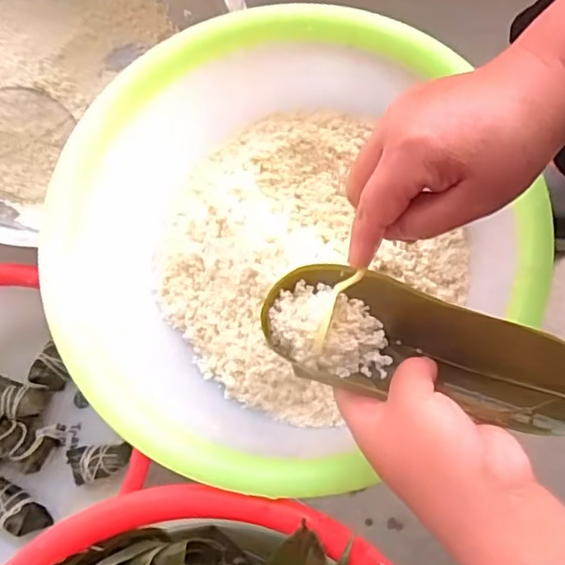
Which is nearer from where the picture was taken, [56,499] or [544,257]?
[544,257]

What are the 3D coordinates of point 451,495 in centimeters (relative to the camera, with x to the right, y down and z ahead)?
(8.0, 10.0, 26.0)

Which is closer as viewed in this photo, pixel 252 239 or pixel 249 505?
pixel 249 505

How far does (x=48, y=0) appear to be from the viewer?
2.740 feet

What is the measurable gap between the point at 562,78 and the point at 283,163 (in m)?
0.280

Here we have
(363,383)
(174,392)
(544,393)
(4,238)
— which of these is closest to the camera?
(544,393)

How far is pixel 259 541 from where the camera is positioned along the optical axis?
0.429 metres

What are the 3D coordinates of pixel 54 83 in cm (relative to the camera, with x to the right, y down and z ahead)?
(-30.3, -26.8, 82.8)

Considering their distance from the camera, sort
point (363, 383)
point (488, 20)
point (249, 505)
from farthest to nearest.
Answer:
point (488, 20) > point (249, 505) > point (363, 383)

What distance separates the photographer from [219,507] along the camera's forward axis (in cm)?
39.3

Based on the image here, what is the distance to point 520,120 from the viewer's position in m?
0.274

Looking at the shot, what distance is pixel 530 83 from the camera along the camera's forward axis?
0.278 meters

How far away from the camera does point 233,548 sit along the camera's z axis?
43.2 cm

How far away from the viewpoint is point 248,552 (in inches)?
16.99

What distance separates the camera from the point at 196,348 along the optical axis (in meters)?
0.519

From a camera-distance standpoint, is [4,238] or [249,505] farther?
[4,238]

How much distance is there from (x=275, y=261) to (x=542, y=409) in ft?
0.772

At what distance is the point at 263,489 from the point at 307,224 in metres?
0.235

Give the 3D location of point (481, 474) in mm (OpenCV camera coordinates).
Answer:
(96, 92, 264)

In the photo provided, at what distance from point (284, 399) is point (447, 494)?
233 millimetres

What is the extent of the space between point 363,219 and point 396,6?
2.261ft

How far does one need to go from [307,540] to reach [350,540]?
0.029m

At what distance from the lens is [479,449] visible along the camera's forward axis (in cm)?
27.3
